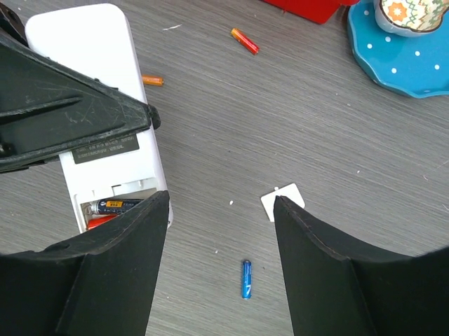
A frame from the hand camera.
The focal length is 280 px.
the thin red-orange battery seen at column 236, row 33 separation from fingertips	0.279 metres.
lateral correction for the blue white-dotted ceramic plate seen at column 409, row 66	0.252 metres to the right.
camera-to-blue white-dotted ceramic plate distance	0.371 metres.
